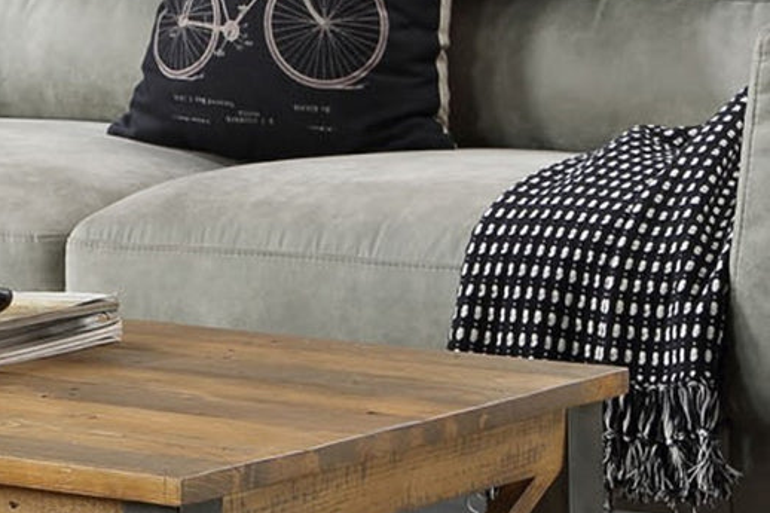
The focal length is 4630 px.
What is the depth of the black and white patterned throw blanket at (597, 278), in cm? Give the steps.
Endpoints: (646, 123), (646, 507)
Physical size: about 36.8 cm
Size in pixels = 507 - 123 = 384 px
Distance = focal length * physical size / size in pixels = 4630 * 36.8 / 384 = 443.7 cm
